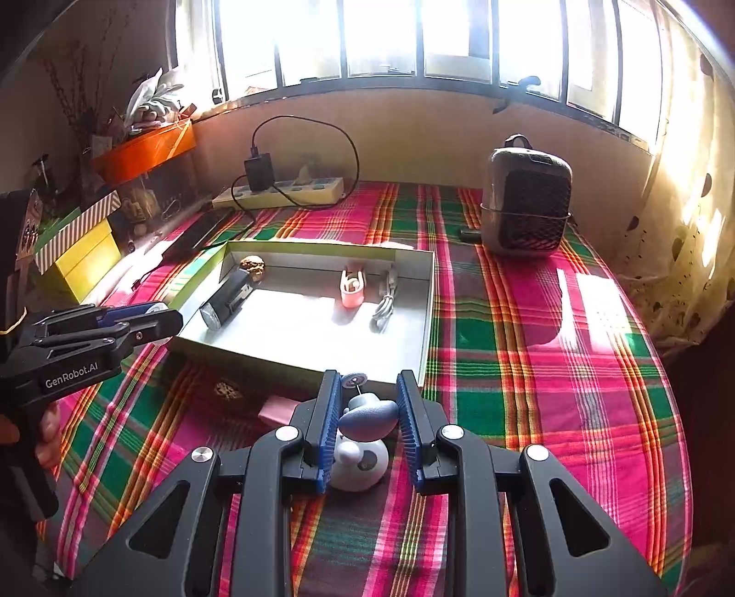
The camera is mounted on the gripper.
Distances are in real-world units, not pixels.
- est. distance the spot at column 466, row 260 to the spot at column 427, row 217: 117 millimeters
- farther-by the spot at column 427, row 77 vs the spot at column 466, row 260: 51 millimeters
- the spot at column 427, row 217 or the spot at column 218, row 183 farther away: the spot at column 218, row 183
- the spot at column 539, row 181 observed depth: 244 millimeters
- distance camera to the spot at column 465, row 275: 294 millimeters
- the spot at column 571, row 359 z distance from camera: 203 millimeters
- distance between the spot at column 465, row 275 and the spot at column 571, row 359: 145 millimeters
